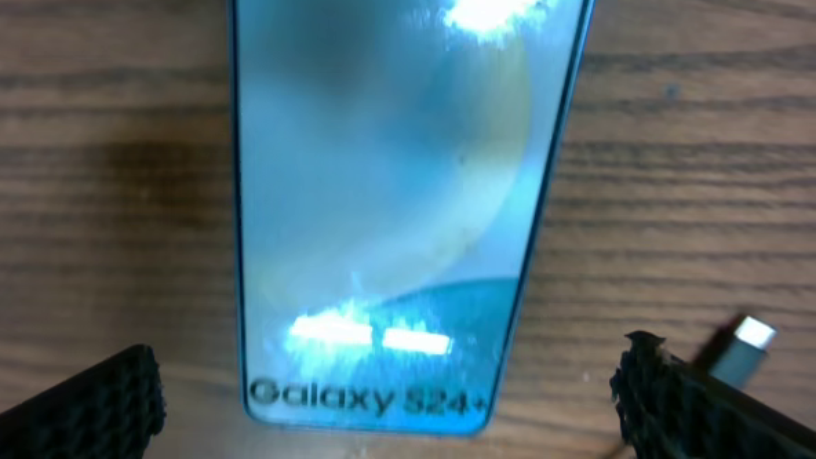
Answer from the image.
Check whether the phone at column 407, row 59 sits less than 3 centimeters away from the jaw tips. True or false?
false
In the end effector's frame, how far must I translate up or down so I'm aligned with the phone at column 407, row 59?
up: 5.9 centimeters
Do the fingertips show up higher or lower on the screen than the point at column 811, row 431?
higher
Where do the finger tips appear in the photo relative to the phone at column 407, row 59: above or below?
below
